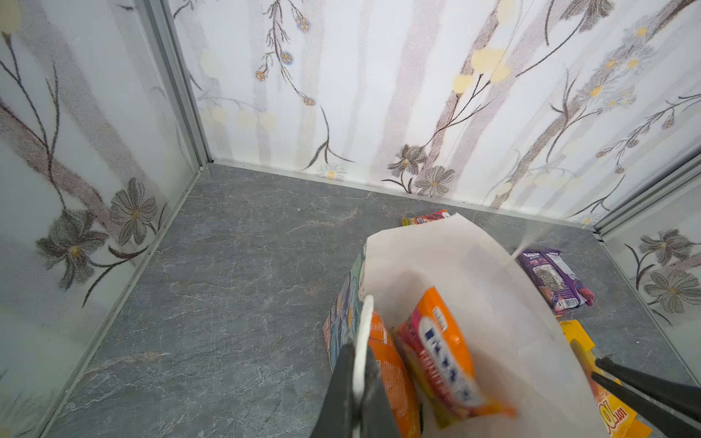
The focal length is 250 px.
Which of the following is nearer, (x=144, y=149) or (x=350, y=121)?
(x=144, y=149)

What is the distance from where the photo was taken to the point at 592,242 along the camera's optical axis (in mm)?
717

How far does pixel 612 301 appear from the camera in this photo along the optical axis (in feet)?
1.944

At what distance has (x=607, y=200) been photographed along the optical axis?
0.690 metres

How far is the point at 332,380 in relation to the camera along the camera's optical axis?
2.96 inches

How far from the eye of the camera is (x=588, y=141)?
55.6 centimetres

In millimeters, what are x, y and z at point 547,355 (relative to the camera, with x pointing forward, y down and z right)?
(191, 102, 150)

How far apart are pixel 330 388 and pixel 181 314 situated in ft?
1.350

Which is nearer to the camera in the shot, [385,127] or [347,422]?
[347,422]

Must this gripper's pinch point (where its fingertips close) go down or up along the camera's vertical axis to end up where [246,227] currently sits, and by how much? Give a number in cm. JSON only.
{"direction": "up", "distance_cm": 3.1}

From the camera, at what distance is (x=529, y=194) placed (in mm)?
672

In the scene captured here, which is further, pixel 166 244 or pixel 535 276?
pixel 535 276

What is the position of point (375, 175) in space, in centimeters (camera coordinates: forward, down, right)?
(62.3, -9.8, 4.9)

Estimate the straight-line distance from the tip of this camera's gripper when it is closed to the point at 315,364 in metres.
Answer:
0.321

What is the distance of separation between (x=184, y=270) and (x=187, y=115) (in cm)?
29.0

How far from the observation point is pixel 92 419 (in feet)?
0.962

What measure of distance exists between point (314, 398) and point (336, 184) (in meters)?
0.422

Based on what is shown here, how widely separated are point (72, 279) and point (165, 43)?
0.367 m

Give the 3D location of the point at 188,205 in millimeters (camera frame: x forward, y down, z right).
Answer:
(494, -22, -339)

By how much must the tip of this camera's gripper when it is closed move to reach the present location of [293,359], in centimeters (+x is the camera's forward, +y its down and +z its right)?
(27.1, 15.1, -9.4)

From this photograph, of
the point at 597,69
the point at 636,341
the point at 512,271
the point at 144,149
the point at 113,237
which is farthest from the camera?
the point at 636,341

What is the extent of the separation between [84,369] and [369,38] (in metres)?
0.615

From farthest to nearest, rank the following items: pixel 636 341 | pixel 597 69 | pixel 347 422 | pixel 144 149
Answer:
pixel 636 341, pixel 597 69, pixel 144 149, pixel 347 422

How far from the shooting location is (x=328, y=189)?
607 millimetres

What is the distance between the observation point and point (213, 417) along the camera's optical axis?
1.030 feet

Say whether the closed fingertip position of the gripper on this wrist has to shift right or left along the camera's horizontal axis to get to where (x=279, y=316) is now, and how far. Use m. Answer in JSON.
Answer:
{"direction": "left", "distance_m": 0.126}

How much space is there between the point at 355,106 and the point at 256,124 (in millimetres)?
220
